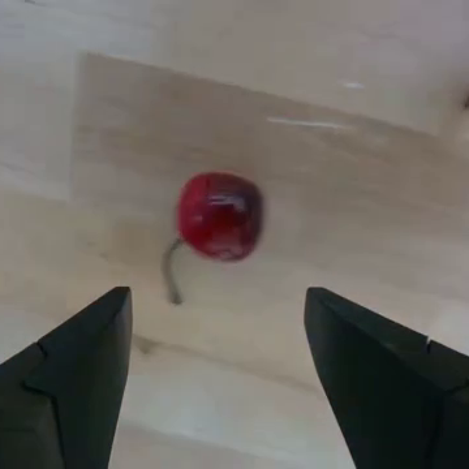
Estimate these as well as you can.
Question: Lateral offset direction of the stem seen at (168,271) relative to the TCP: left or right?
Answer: left

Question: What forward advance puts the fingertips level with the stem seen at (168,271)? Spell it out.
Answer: two centimetres

